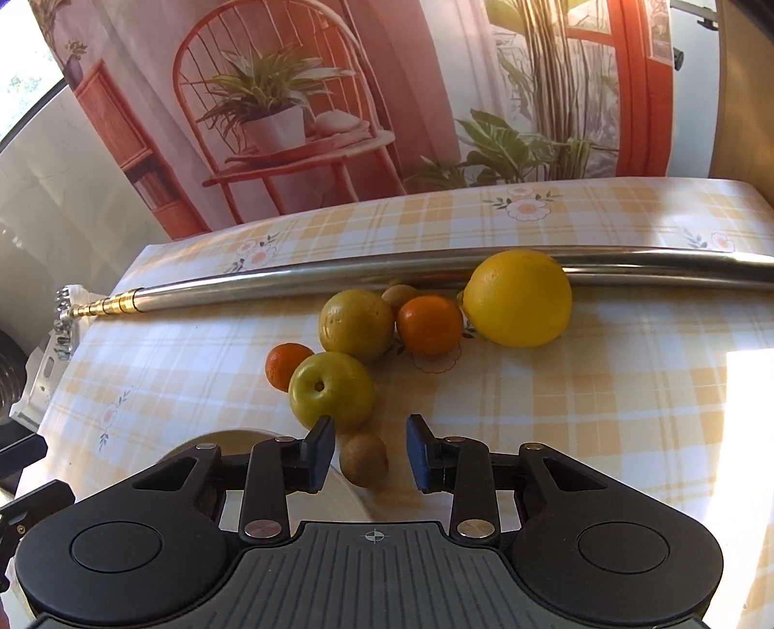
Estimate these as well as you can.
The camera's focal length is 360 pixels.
Sorting the lemon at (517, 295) and the small brown fruit at (364, 461) by pixel row counted from the top, smallest first, which ends up first in the list: the small brown fruit at (364, 461) or the lemon?
a: the lemon
b: the small brown fruit
a
Does the lemon appear somewhere other than right of the photo's centre?
a: no
b: yes
a
A snug case is made for the lemon and another for the small brown fruit at (364, 461). Which case should the gripper reach for to store the lemon, the smaller box or the bigger box?
a: the smaller box
b: the bigger box
b
Would tapping the lemon from the left move it closer to the middle of the image?
a: no
b: yes
a
Which would be less likely to stick out past the edges of a small coaster if placed on it, the small brown fruit at (364, 461) or the lemon?
a: the small brown fruit
b: the lemon
a
